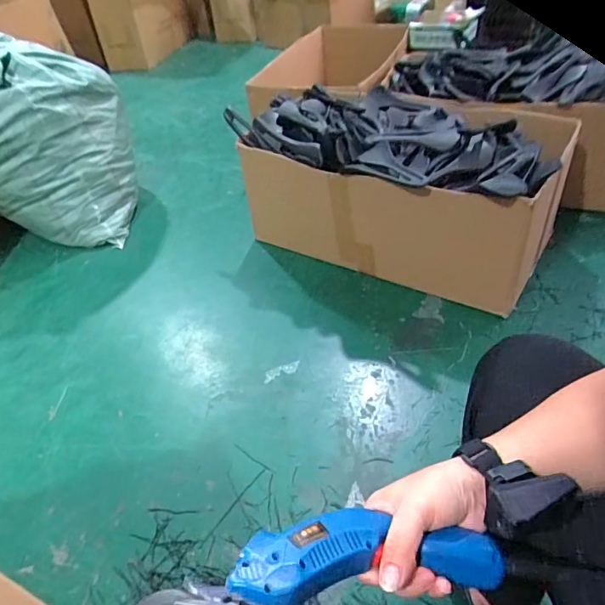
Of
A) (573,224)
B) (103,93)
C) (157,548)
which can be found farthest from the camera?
(103,93)

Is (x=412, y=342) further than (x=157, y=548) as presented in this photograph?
Yes

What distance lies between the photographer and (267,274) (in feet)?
4.475

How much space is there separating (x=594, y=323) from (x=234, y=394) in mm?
843

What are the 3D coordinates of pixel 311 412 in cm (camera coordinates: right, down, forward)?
(1.9, 23.4, 101.7)

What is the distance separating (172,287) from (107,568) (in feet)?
2.629

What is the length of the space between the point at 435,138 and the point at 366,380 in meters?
0.605

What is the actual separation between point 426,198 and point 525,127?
0.395 m

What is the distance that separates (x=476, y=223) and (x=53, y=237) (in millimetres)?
1291

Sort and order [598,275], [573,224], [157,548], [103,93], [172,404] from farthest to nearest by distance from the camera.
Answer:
[103,93], [573,224], [598,275], [172,404], [157,548]

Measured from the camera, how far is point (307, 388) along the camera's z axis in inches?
41.92

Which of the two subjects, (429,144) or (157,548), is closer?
(157,548)

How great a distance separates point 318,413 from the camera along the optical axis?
39.93 inches

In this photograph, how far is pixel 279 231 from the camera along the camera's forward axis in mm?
1388

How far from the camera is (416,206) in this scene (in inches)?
41.44

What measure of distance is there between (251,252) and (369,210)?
16.83 inches

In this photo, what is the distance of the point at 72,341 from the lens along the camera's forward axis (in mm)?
1268

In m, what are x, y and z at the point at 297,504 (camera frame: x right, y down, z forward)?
(-0.008, 0.367, 0.869)

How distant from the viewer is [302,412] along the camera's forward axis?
3.338ft

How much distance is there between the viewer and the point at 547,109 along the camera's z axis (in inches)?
48.83

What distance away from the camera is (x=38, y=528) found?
0.795 meters

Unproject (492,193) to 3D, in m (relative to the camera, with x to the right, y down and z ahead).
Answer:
(0.397, -0.228, 0.998)
